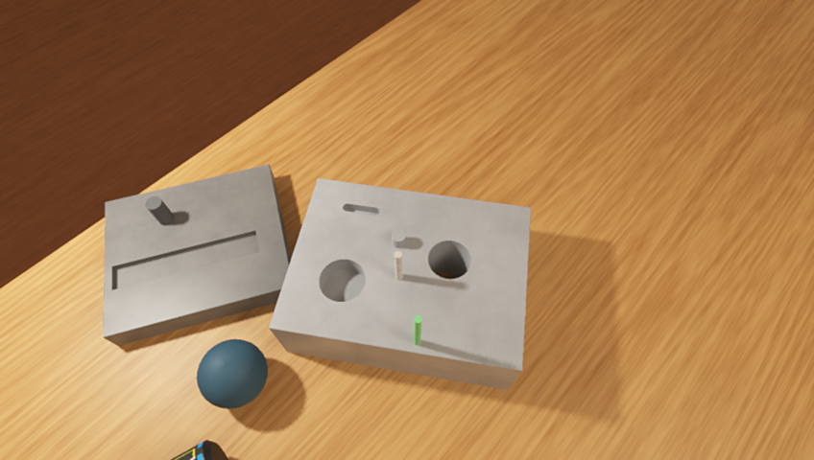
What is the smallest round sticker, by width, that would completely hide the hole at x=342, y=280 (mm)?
About 40 millimetres
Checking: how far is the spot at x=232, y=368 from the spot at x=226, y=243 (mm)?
About 144 millimetres
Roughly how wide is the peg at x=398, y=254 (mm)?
About 6 millimetres
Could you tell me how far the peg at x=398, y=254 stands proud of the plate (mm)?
About 41 millimetres
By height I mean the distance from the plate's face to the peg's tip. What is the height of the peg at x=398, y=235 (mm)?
About 12 millimetres
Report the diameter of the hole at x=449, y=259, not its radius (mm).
About 38 millimetres
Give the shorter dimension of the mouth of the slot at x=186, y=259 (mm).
About 26 millimetres
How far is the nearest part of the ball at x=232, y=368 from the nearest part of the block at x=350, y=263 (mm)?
About 17 millimetres
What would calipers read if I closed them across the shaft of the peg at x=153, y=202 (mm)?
About 15 millimetres
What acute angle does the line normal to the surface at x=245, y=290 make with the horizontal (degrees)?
About 90 degrees
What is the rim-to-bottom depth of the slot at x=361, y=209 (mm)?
About 10 millimetres
